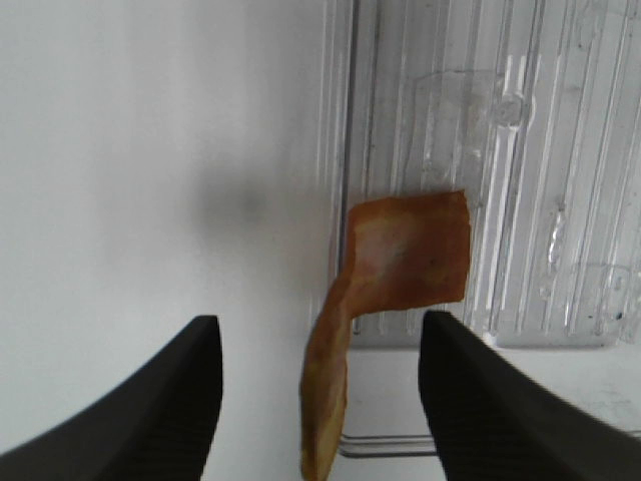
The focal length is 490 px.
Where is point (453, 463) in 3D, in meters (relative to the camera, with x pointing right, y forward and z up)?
(0.027, 0.099, -0.049)

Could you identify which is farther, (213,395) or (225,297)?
(225,297)

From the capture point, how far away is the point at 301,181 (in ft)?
0.58

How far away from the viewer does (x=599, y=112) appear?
0.591ft

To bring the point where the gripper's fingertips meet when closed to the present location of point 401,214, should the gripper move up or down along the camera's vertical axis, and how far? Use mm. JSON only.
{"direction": "up", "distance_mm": 33}

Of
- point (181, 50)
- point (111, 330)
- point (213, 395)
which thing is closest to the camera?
point (213, 395)

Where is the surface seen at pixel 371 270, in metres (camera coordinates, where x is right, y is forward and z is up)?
(0.019, 0.182, -0.019)

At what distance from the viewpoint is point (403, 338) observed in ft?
0.64

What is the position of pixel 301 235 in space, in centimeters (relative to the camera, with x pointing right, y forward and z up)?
(-0.6, 18.2, -0.6)

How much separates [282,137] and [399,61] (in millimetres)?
48

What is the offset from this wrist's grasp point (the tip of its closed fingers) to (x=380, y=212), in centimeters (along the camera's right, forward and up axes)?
(2.2, 5.8, 3.4)

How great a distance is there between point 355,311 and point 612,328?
0.354 feet

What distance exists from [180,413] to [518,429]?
2.20 inches

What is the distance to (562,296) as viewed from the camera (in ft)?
0.65

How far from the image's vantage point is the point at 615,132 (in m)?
0.18

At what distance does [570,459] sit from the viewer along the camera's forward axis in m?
0.06

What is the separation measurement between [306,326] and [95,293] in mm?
78

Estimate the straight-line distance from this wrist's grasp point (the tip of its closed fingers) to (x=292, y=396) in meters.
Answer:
0.09

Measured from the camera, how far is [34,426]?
0.622 feet

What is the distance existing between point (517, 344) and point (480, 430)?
12.8cm

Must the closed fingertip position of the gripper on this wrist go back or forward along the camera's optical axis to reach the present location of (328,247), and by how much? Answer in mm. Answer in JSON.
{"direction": "forward", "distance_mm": 63}

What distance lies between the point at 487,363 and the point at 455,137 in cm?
10.5

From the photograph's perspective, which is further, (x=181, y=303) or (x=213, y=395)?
(x=181, y=303)

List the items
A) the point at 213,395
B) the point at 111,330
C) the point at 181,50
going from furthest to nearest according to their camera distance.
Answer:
the point at 111,330, the point at 181,50, the point at 213,395

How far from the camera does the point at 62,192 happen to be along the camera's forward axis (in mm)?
171

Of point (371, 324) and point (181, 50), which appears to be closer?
point (181, 50)

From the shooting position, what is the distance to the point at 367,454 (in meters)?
0.21
